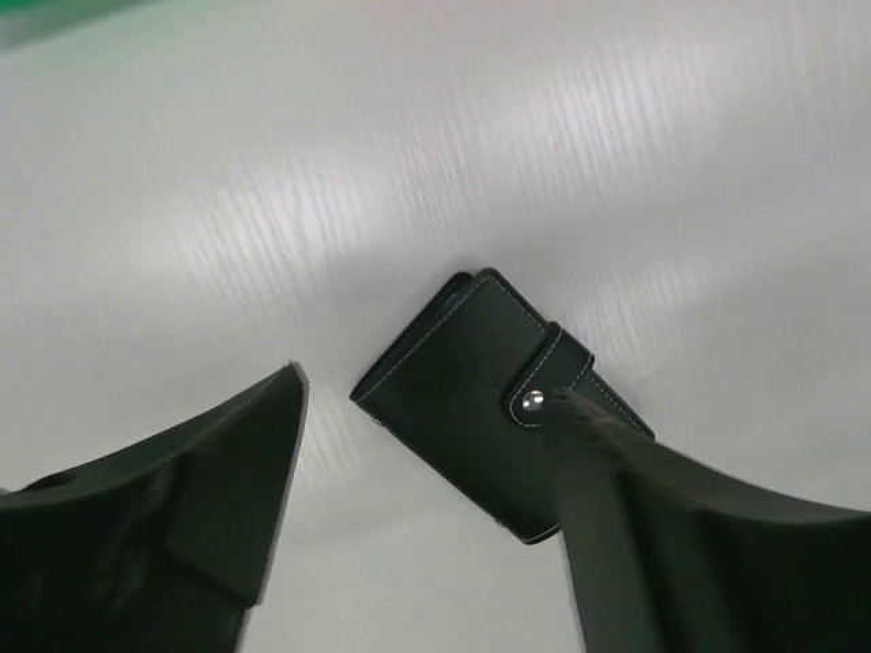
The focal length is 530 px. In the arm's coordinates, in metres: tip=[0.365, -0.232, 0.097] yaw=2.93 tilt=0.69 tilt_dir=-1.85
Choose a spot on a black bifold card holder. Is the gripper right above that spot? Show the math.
Black bifold card holder: at (455, 388)
Where the gripper would land: (414, 350)
Error right in the image: about 0.017 m
Error up in the image: about -0.016 m
Image right, in the arm's axes = (cos(yaw), sin(yaw)) = (cos(2.93), sin(2.93)) = (-0.978, 0.210)
Image up, in the arm's axes = (-sin(yaw), cos(yaw)) = (-0.210, -0.978)
Move = error right * image right + error up * image up = 0.017 * (-0.978, 0.210) + (-0.016) * (-0.210, -0.978) = (-0.013, 0.019) m
Target = tip + move = (0.365, -0.232) + (-0.013, 0.019) = (0.352, -0.213) m
Distance to move = sqrt((-0.013)^2 + 0.019^2) = 0.023 m
Lined up (within 0.02 m)? 0.023 >= 0.02, so no
